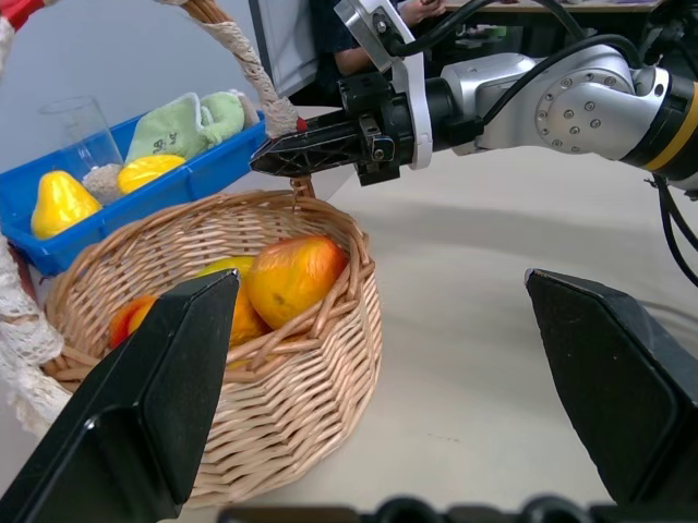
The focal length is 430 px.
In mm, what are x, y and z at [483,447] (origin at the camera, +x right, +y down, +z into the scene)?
(82, 111, 257)

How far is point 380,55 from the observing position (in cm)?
24.9

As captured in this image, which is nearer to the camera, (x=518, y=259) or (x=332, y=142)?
(x=332, y=142)

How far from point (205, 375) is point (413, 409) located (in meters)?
0.227

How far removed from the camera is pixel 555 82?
0.828ft

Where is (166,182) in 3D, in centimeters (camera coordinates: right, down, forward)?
(-20.7, -9.2, 49.2)

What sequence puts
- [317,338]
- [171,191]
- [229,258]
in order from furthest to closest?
1. [171,191]
2. [229,258]
3. [317,338]

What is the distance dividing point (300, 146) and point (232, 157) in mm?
331

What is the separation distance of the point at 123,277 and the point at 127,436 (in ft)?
0.908

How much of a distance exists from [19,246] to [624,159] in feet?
1.723

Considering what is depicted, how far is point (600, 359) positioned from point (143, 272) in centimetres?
31.4

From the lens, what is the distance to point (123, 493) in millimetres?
61

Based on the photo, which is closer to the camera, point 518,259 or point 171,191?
point 518,259

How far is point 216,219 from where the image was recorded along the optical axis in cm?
34.3

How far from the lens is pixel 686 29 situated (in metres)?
0.257

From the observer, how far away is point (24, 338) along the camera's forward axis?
0.164 metres

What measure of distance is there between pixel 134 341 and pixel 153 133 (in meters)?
0.634

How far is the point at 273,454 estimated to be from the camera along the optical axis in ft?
0.727

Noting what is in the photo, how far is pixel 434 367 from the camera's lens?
307mm

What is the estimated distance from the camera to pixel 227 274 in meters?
0.096

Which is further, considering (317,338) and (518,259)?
(518,259)

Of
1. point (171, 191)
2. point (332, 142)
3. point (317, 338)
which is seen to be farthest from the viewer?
point (171, 191)

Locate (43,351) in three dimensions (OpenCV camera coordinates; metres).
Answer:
(-0.119, 0.035, 0.168)
